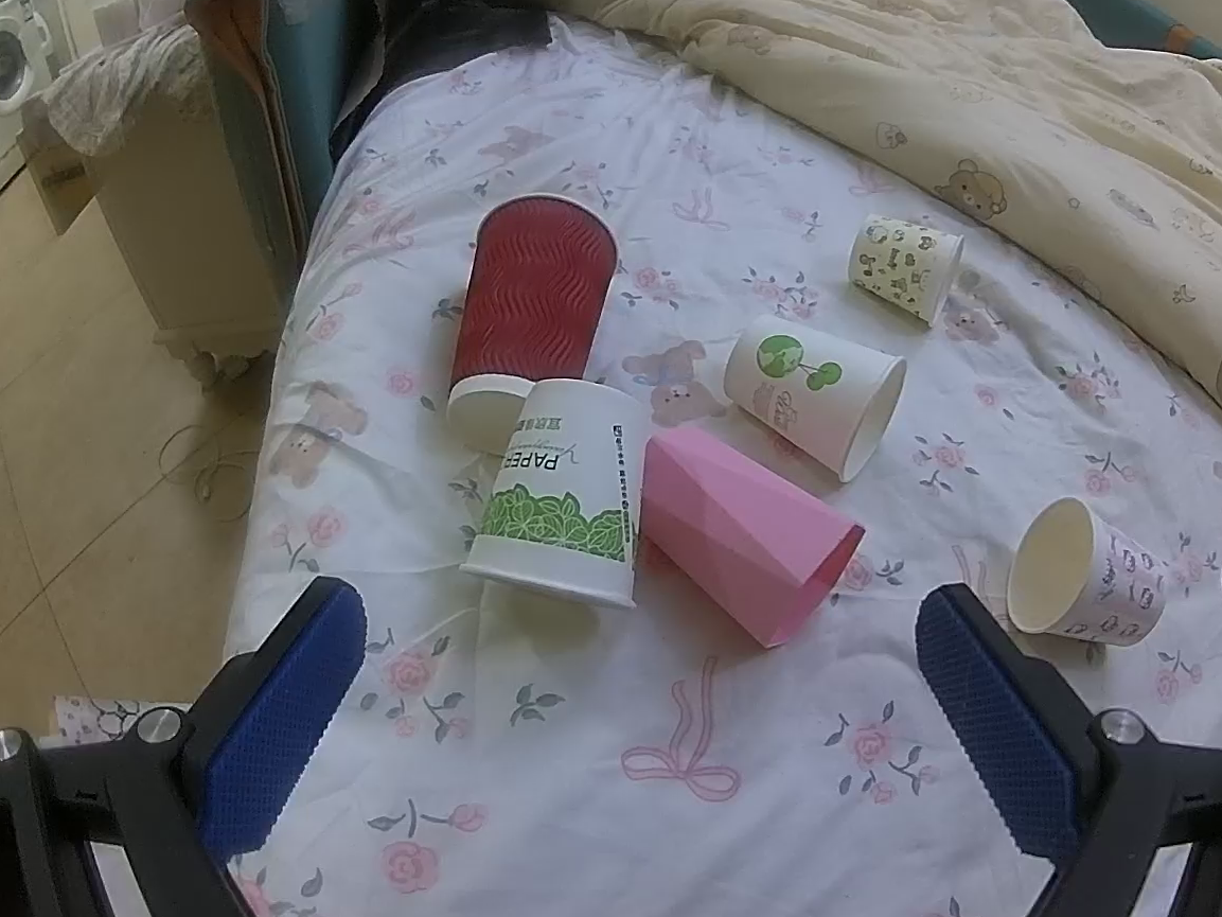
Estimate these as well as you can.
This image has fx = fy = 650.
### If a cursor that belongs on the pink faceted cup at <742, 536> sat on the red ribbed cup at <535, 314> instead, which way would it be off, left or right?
Left.

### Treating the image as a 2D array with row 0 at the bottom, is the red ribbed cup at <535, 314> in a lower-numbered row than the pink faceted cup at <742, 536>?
No.

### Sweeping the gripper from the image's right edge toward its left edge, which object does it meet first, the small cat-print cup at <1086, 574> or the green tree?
The small cat-print cup.

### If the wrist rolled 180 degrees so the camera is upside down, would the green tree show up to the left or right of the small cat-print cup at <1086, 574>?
Right.

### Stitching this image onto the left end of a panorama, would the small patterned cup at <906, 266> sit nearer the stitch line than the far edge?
Yes.

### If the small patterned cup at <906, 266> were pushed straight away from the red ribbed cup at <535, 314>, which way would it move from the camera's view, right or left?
Right.

